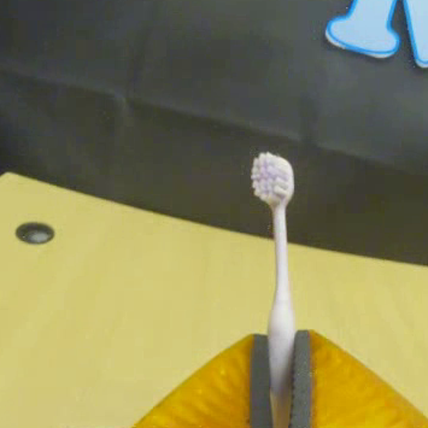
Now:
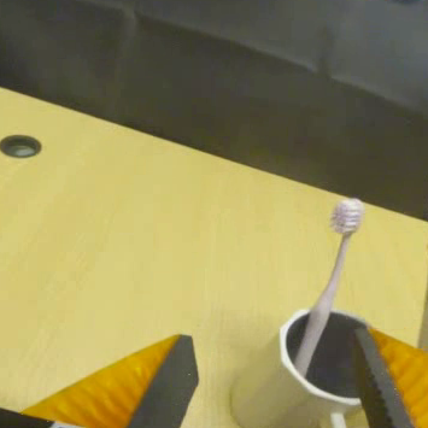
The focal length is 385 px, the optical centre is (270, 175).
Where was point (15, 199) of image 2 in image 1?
[35, 284]
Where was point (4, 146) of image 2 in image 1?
[20, 233]
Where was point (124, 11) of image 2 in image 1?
[116, 96]
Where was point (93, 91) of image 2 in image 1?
[96, 172]
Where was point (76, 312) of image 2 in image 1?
[100, 385]
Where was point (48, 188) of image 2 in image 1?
[65, 272]
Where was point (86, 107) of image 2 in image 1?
[91, 188]
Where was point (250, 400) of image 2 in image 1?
out of view
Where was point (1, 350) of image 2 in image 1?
[37, 418]
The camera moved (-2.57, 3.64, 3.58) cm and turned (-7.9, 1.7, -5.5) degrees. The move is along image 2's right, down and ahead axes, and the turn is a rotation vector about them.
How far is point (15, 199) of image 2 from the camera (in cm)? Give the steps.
Same point in image 1: (35, 284)
Lens distortion: too large to triangulate
Depth by eye: about 35.9 cm
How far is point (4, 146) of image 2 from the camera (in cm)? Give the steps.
Same point in image 1: (20, 233)
Lens distortion: too large to triangulate
Depth by eye: about 43.0 cm
